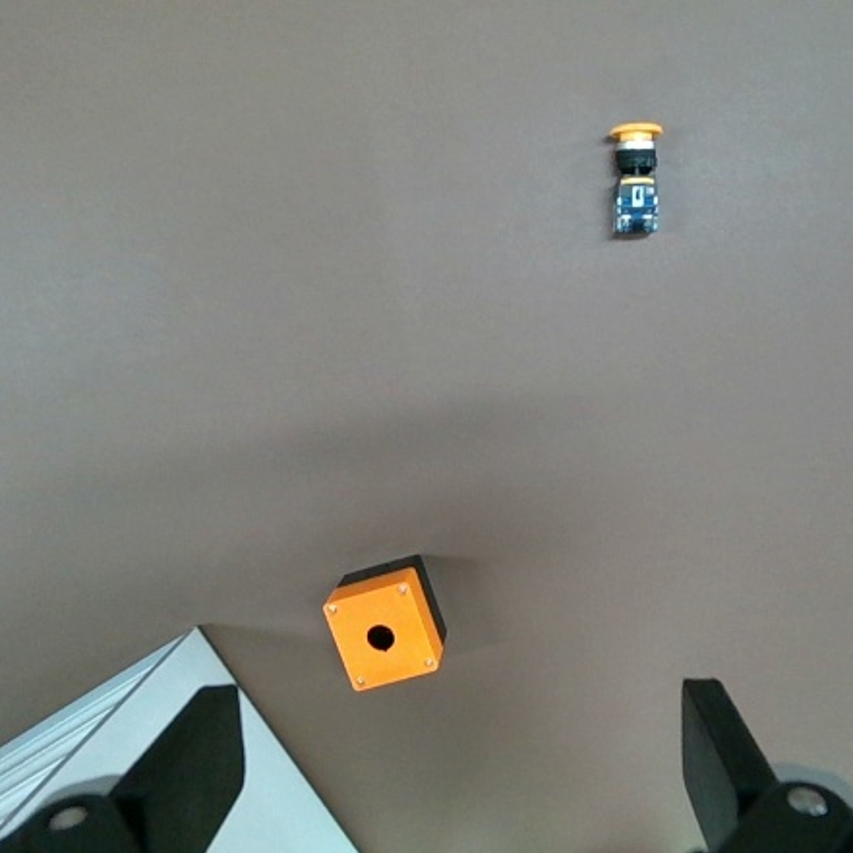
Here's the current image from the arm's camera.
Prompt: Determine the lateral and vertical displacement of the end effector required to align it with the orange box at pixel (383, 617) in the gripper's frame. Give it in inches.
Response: 3.3 inches to the left, 5.5 inches down.

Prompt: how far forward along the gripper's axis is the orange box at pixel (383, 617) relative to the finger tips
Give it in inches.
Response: About 16.0 inches.

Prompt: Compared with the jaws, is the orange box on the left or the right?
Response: Left.

